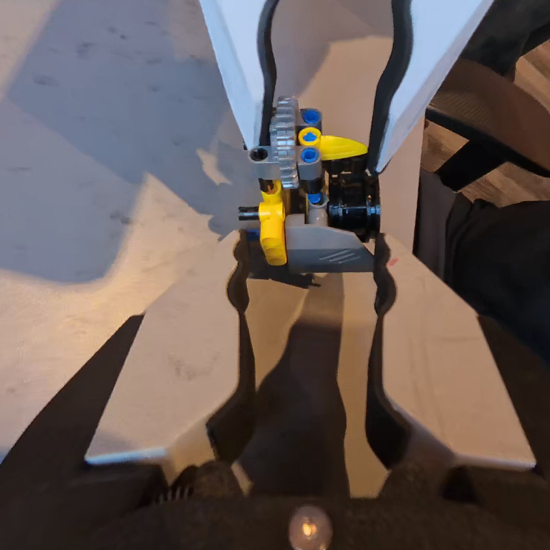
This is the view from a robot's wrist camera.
The direct distance between the surface at [388, 45] and the light table at [13, 259] works out to 250 millimeters.
The direct distance between the surface at [394, 401] and the surface at [304, 217] works out to 82 millimeters.
The direct distance between the surface at [392, 433] and the surface at [392, 193] works out to 164 millimeters.
The direct distance between the surface at [78, 424] and the surface at [530, 339] works out to 265 millimeters.
Of the surface at [394, 401] and the light table at [13, 259], the one sitting further away is the light table at [13, 259].
The range offset of the surface at [388, 45] beyond the surface at [304, 217] is 108 millimeters.
Relative to the camera, the surface at [392, 433] sits at a depth of 69 millimeters.
Depth-wise, of the surface at [392, 193] and the surface at [78, 424], the nearer is the surface at [78, 424].
